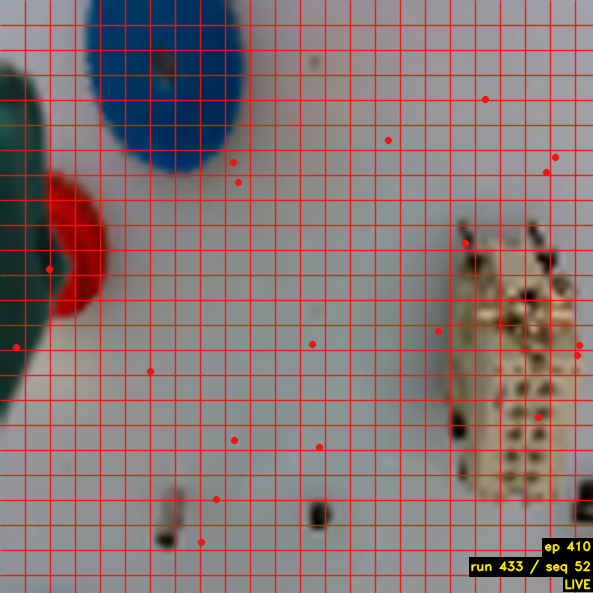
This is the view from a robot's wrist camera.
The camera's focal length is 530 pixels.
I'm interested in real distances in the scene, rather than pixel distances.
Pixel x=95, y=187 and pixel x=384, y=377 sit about 166 millimetres from each other.
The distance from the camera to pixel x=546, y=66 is 206 millimetres.
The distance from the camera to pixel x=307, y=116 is 216 millimetres.
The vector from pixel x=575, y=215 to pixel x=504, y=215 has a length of 36 millimetres.
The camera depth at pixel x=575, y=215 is 231 millimetres.
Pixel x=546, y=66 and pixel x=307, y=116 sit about 106 millimetres from each other.
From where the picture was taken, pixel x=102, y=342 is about 257 millimetres away.
